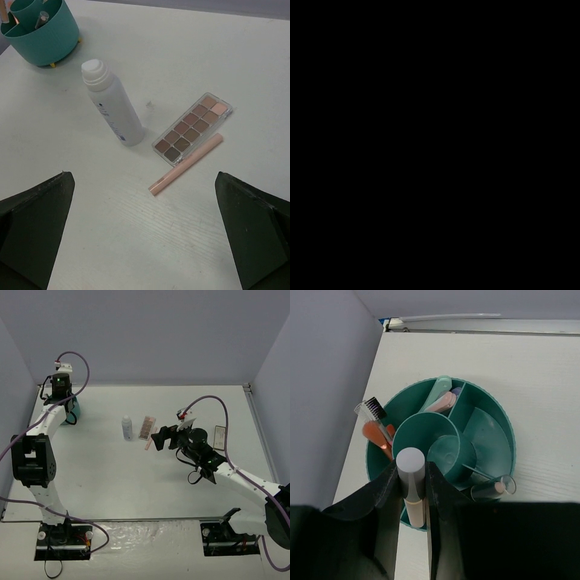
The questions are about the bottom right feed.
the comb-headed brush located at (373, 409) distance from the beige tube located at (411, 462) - 13.4cm
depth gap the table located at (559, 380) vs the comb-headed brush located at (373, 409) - 6.3cm
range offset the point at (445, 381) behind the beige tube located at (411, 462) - 11.6cm
